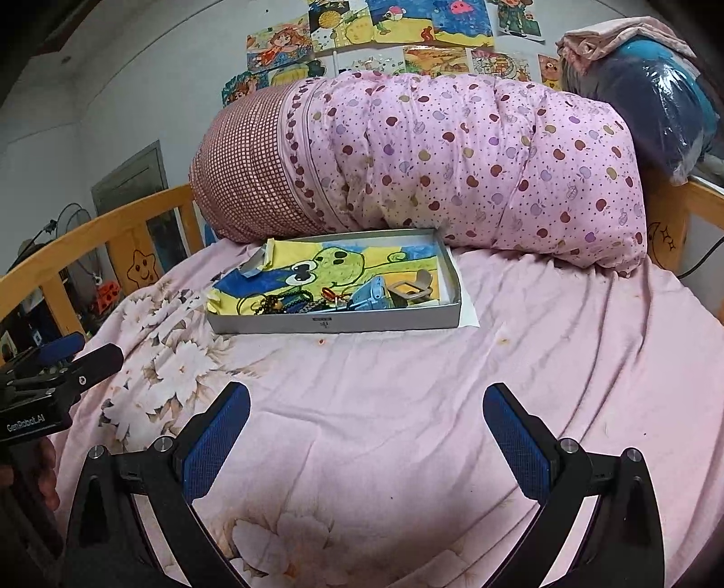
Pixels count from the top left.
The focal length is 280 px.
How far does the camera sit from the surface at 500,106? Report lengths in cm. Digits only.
35.0
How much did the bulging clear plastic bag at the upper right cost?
The photo can't show that.
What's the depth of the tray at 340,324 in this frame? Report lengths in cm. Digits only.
33.1
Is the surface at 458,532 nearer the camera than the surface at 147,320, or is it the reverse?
surface at 458,532
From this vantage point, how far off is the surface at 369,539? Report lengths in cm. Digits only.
13.2
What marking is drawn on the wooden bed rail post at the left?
A star with a smiling face is drawn on it.
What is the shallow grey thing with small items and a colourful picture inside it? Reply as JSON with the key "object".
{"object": "box"}
